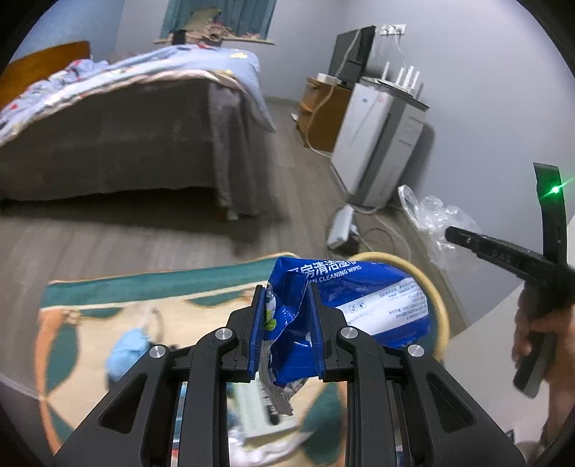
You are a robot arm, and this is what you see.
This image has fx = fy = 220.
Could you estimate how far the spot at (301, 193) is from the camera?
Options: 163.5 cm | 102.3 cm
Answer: 102.3 cm
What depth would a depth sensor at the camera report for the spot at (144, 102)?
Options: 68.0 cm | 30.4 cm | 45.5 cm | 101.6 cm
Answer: 45.5 cm
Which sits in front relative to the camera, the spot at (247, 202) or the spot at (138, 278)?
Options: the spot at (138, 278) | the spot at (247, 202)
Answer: the spot at (138, 278)
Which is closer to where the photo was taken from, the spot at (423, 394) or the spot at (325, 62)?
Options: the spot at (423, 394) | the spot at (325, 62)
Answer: the spot at (423, 394)
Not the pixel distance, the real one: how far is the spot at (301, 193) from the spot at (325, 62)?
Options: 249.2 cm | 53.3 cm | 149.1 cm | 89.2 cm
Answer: 249.2 cm
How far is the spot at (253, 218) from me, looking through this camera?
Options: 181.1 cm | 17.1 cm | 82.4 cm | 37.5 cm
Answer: 82.4 cm
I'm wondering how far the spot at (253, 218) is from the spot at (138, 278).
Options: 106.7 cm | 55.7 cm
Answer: 55.7 cm
